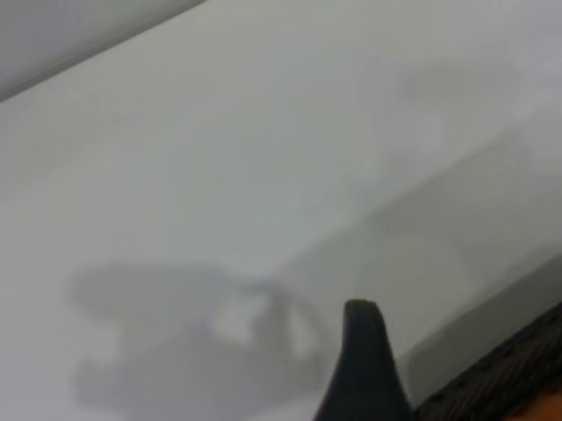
distance from pixel (410,228) to pixel (424,223) (cm)? Return JSON.
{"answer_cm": 1.2}

distance from pixel (171,31) to pixel (486,106) (cm)? Return JSON.
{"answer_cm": 24.2}

distance from pixel (32,222) to pixel (104,51) (cm)? Return JSON.
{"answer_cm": 12.8}

What's the z-distance of pixel (486,106) from the camera (cm)? Return JSON.
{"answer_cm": 41.5}

So how far away from us is pixel (283,210) in this picture (cm)? Return JSON.
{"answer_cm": 37.8}

